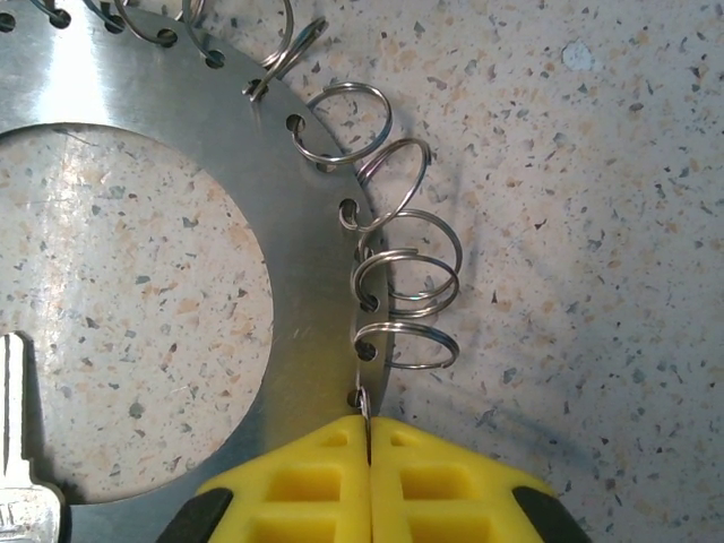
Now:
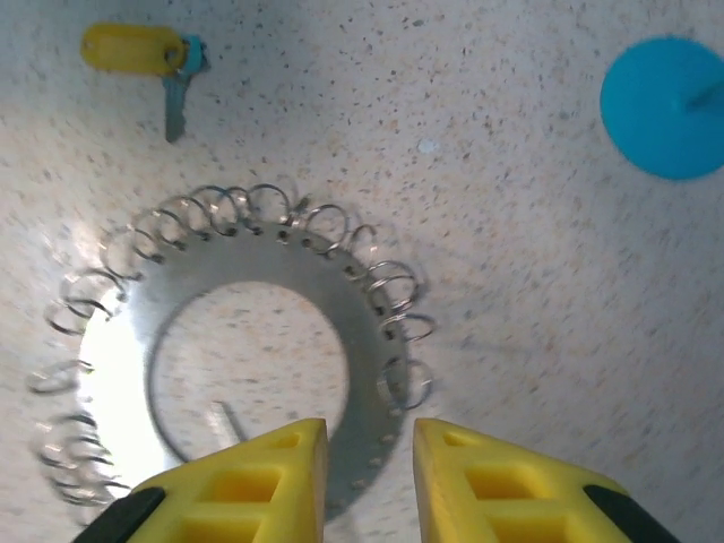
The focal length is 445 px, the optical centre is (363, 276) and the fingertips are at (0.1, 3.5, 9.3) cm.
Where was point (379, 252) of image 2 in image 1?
[414, 202]
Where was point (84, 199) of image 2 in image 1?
out of view
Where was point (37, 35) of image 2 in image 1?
out of view
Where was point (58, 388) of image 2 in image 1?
out of view
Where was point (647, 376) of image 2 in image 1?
out of view
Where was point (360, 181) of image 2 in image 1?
[437, 62]
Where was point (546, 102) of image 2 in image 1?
out of view
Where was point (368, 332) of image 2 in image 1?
[333, 331]
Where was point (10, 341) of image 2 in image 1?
out of view
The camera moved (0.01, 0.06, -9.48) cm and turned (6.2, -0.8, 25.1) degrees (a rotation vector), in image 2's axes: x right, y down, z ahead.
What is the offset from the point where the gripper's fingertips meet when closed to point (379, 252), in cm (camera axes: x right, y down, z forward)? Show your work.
In image 1: (414, 202)
Lens distortion: small
With the camera's turn undone = (414, 202) rotated by (-6.2, 0.8, -25.1) degrees = (394, 234)
Parallax in y = 234 - 252 = -18 px
Pixels from centre = 234 - 276 = -42 px
Depth = (focal length * move down - pixels from centre * move ahead) / parallax = (445 * 0.06 - (-42) * (-9.48)) / (-18) = (26.7 - 398.16) / (-18) = -371.46 / (-18) = 20.6 cm
Right of the camera = (x - centre x) * depth / focal length = (379 - 363) * 20.6 / 445 = 0.7 cm
Down from the camera = (y - centre y) * depth / focal length = (252 - 276) * 20.6 / 445 = -1.1 cm
Offset = (right, down, depth) - fingertips = (0.7, -1.1, 20.6) - (0.1, 3.5, 9.3) = (0.6, -4.6, 11.3) cm
Would the fingertips close on that exact spot? no
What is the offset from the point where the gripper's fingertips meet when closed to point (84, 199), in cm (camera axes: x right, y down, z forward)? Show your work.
In image 1: out of view, so can't triangulate
Estimated depth ≈ 19.8 cm
Right of the camera ≈ -12.6 cm
Down from the camera ≈ -3.4 cm
Offset = (right, down, depth) - fingertips = (-12.6, -3.4, 19.8) - (0.1, 3.5, 9.3) = (-12.7, -6.9, 10.5) cm
Would the fingertips close on that exact spot? no
